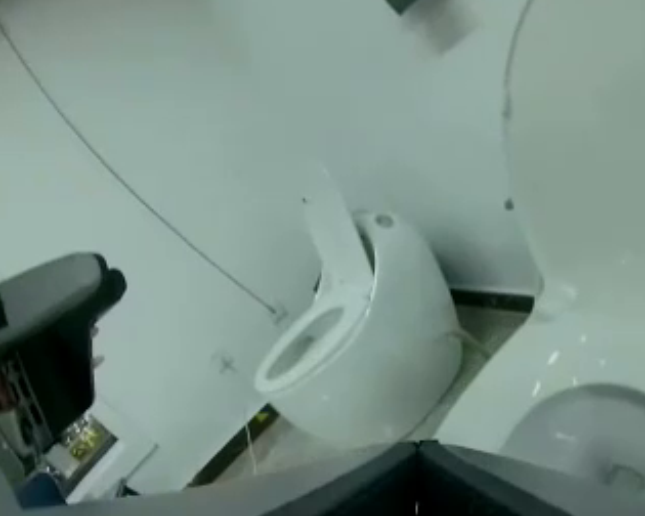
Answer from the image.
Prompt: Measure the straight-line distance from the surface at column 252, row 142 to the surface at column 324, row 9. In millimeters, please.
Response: 739

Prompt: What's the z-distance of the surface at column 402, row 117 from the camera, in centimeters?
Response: 88

